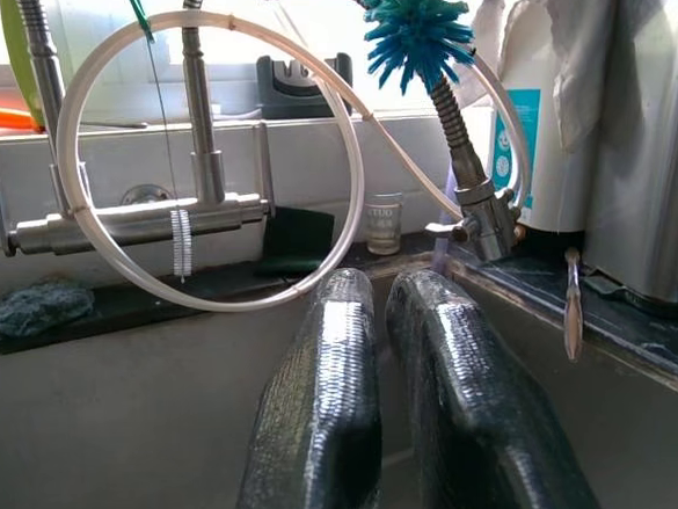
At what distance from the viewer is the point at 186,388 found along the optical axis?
391 millimetres

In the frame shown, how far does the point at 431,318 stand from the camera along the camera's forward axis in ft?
0.241

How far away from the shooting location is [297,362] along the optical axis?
0.068 meters

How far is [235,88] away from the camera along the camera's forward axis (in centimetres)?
45.1

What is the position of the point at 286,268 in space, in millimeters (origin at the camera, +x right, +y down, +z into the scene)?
(-46, 12, 414)

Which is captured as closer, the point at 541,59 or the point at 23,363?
the point at 23,363

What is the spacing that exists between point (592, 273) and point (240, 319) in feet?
0.965

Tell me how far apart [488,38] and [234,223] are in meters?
0.276

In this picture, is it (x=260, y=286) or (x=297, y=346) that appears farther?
(x=260, y=286)

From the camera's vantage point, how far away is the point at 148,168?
0.385 metres

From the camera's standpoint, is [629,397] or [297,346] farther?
[629,397]

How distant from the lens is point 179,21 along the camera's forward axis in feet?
1.054

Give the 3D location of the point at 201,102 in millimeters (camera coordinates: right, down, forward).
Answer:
(-103, -114, 346)

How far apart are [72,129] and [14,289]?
0.433 ft

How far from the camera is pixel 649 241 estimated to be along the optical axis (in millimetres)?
317

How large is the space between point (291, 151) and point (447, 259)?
17.8 cm

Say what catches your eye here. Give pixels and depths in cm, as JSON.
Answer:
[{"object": "faucet", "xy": [203, 143], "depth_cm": 35.3}]

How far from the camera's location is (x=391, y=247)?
17.79 inches
